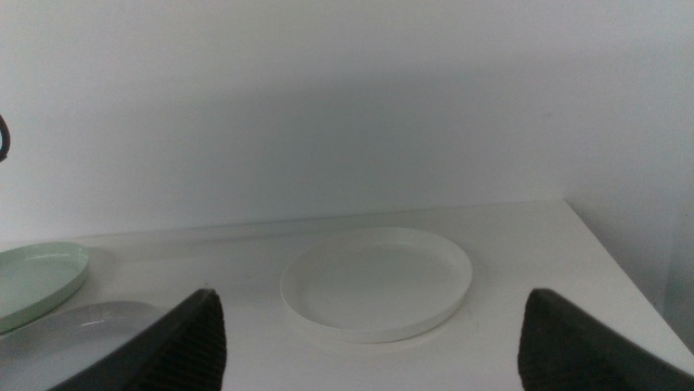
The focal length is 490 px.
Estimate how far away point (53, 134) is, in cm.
64.0
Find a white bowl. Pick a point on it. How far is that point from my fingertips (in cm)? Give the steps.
Where the fingertips would meet: pixel (370, 330), depth ~ 11.9 cm
White bowl: pixel (377, 284), depth ~ 48.3 cm
Ahead = object depth - fingertip depth = 48.3 - 11.9 = 36.4 cm
Right of the fingertips ~ 3.0 cm
Down from the fingertips ~ 5.3 cm
Distance = sqrt(ahead**2 + right**2 + down**2) = sqrt(36.4**2 + 3.0**2 + 5.3**2) = 36.9 cm
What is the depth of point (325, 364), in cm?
38.7
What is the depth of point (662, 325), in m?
0.38
